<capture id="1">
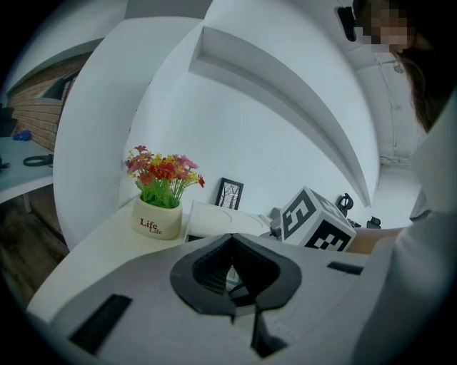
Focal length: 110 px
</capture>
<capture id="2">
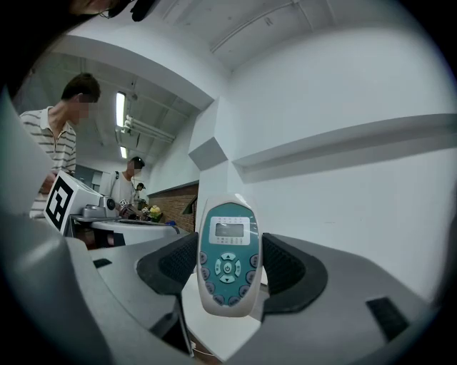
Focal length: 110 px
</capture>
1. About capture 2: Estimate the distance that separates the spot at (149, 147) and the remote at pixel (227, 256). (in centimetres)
472.4
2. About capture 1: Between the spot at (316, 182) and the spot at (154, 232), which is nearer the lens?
spot at (154, 232)
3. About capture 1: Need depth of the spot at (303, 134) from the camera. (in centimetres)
58.3
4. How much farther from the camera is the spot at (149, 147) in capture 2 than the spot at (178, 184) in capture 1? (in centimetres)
321.0
